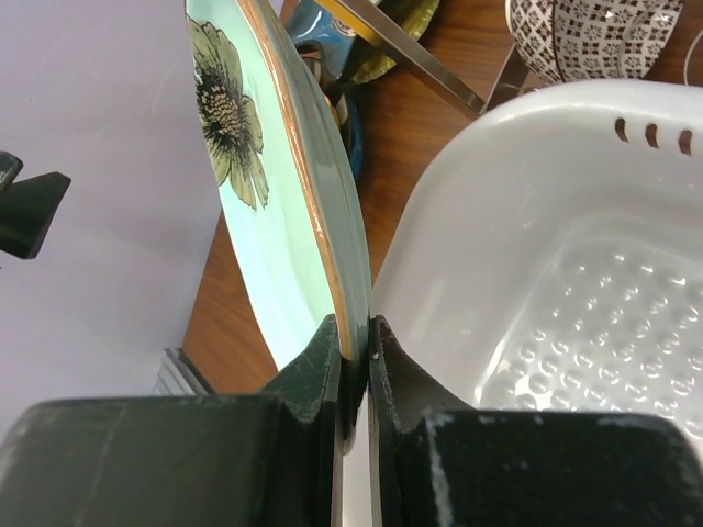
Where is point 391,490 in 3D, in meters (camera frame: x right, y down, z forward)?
(0.004, 0.030, 0.059)

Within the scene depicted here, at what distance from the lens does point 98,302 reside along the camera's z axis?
632 mm

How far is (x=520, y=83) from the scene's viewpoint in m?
0.30

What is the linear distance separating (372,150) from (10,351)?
21.98 inches

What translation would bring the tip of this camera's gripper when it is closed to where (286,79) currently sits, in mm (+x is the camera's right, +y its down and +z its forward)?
(-16, -64, -46)

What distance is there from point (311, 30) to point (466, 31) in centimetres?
17.9

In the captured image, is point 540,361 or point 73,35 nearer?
point 540,361

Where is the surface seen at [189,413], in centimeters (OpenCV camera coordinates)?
(-1.3, 1.1, 3.3)

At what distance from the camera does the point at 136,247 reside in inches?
25.04

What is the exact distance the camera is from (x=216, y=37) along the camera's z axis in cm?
18.2

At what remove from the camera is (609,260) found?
0.30 m

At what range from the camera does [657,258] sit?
28.0cm

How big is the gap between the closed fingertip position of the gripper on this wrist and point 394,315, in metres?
0.18

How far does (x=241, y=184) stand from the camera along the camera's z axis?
233 mm

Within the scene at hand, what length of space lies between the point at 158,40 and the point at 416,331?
19.51 inches

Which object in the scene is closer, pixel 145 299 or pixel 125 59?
pixel 125 59

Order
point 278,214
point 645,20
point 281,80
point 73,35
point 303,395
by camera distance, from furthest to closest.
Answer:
1. point 73,35
2. point 645,20
3. point 278,214
4. point 281,80
5. point 303,395

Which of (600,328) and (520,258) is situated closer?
(600,328)

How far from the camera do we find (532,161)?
0.28 metres

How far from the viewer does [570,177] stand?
0.912 feet

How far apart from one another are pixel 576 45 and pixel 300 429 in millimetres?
327

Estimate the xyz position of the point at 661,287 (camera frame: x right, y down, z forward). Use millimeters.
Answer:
(195, 11, 277)

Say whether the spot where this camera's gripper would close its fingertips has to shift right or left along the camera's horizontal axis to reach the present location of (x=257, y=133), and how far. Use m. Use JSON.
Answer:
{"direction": "left", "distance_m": 0.045}

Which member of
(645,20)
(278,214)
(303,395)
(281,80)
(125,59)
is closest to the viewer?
(303,395)

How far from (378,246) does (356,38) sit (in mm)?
195

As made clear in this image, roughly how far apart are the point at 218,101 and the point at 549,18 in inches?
6.67

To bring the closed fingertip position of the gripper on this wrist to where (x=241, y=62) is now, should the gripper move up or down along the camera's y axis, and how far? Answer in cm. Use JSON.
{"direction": "up", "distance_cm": 10.4}
